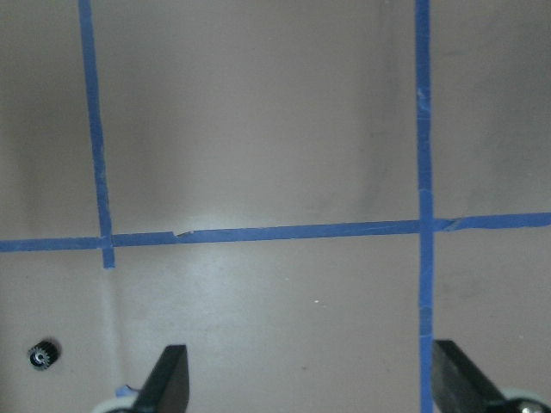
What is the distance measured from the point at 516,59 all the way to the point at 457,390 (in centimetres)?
24.4

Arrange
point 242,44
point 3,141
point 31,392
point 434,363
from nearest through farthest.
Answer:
point 434,363
point 242,44
point 3,141
point 31,392

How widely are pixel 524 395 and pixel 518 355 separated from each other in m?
0.03

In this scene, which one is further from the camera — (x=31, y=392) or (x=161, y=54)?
(x=31, y=392)

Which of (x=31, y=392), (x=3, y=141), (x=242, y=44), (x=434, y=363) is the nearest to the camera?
(x=434, y=363)

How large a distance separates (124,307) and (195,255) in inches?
2.96

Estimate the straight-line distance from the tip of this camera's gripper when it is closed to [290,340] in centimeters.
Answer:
16.1

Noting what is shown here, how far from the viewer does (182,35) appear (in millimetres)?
293

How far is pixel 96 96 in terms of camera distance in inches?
12.00

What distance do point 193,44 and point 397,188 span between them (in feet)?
0.60

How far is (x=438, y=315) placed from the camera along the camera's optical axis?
11.86 inches

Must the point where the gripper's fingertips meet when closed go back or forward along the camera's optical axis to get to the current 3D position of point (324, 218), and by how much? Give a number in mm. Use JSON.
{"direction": "forward", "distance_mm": 140}

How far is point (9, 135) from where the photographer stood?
31.5 centimetres

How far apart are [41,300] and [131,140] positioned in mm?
155

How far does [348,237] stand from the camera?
0.30 m

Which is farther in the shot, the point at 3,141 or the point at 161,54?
the point at 3,141

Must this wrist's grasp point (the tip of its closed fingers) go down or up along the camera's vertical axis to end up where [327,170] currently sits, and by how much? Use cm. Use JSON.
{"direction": "up", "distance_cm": 8.4}

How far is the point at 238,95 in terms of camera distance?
0.29 m

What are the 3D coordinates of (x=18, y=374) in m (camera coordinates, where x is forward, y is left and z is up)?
(0.341, 0.222, -0.144)

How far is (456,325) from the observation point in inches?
11.85

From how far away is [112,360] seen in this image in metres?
0.33

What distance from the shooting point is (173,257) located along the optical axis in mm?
315

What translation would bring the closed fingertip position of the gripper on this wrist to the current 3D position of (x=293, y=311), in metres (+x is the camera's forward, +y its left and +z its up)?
(0.151, -0.001, -0.024)

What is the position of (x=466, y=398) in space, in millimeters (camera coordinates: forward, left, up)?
(118, -56, -57)

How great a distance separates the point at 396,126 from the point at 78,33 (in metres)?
0.25

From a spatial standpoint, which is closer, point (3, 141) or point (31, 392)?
point (3, 141)

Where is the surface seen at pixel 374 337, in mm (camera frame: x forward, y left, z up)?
(308, -74, -101)
